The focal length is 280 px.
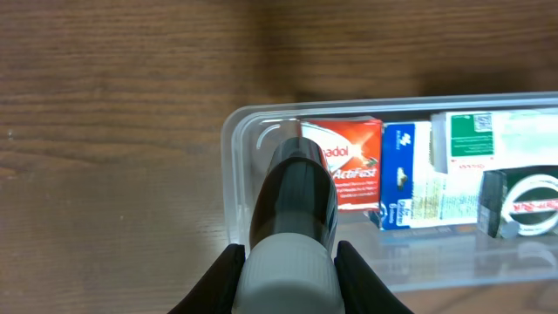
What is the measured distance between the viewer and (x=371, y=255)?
301mm

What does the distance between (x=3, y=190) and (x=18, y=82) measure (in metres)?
0.105

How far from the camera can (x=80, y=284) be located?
0.287m

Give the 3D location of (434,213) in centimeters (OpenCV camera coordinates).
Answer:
(14.5, 5.3, 26.7)

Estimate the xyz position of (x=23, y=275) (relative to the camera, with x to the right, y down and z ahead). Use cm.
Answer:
(-25.9, 11.9, 28.2)

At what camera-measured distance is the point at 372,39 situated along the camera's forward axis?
10.60 inches

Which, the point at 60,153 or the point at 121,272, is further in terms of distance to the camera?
the point at 121,272

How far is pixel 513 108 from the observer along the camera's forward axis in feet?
0.753

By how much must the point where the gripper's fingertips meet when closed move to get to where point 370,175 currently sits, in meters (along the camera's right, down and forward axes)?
(0.079, -0.017, 0.152)

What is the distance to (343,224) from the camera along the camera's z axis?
0.294 metres

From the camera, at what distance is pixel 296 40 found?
0.870 ft

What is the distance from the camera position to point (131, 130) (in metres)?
0.268

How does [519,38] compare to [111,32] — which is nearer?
[111,32]

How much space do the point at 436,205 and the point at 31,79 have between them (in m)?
0.392

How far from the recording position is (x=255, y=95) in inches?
10.64

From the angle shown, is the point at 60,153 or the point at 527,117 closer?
the point at 527,117

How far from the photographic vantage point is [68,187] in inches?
10.72

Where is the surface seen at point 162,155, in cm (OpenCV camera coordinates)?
(-11.5, -0.1, 27.3)

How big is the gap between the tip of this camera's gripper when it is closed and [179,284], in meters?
0.246

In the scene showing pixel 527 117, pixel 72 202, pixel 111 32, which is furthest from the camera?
pixel 72 202

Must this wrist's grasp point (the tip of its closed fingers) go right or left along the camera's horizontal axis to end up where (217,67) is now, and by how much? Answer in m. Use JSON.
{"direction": "left", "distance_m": 0.058}

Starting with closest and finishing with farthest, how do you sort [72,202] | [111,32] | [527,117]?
1. [527,117]
2. [111,32]
3. [72,202]

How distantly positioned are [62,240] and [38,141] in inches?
3.91

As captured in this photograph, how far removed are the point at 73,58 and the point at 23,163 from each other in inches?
4.39

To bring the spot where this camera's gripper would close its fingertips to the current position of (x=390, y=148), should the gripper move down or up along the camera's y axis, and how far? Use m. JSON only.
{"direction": "up", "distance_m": 0.041}

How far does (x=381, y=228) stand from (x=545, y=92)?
0.724 feet

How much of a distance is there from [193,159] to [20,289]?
0.222 metres
